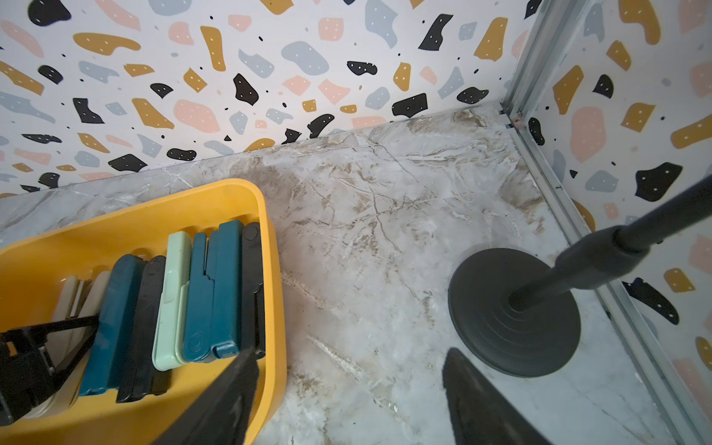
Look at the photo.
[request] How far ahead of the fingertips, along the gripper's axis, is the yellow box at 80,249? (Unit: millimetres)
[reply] 199
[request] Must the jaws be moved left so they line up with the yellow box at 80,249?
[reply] yes
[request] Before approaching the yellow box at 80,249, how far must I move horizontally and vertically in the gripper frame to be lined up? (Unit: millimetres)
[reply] left by 342, down by 81
